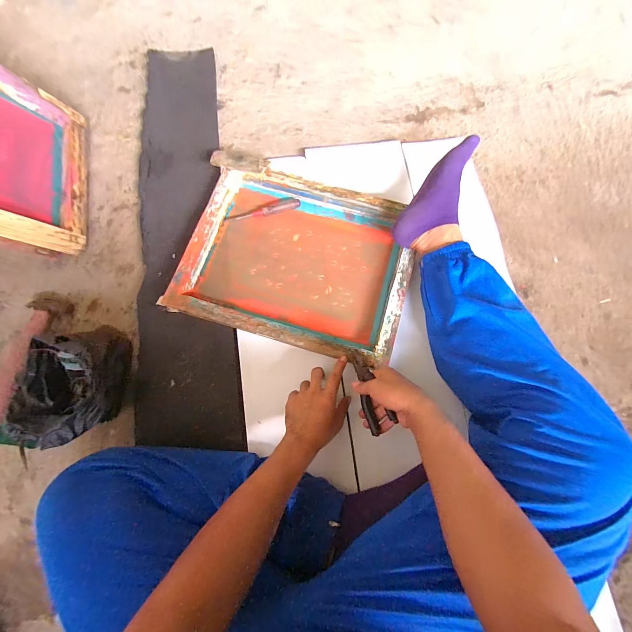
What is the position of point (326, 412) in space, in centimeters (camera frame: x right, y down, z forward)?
(1.8, 16.3, 49.8)

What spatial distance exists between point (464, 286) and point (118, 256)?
72.1cm

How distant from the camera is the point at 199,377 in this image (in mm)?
601

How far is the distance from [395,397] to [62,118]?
37.14 inches

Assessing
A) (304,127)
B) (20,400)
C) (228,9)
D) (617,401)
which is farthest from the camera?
(228,9)

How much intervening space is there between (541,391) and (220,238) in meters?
0.639

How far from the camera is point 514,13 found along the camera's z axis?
2.546 ft

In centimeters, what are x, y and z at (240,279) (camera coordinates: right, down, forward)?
(-16.1, -7.7, 63.3)

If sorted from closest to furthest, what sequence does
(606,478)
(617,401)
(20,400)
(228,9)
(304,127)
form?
1. (606,478)
2. (20,400)
3. (617,401)
4. (304,127)
5. (228,9)

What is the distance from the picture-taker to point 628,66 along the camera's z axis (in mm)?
751

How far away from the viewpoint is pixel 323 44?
2.599 ft

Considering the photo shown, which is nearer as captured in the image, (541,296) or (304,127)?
(541,296)

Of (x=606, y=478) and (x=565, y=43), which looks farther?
(x=565, y=43)

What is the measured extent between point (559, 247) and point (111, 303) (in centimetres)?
98.8

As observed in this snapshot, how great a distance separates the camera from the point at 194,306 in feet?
1.937

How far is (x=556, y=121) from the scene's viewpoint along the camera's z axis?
2.384 feet

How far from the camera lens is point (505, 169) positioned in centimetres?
70.4

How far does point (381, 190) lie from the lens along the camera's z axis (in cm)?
68.8

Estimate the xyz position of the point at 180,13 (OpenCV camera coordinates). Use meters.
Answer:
(-0.368, -0.824, 0.805)

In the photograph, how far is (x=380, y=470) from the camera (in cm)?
56.7

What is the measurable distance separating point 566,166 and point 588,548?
76.7 cm

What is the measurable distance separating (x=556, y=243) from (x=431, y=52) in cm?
58.9
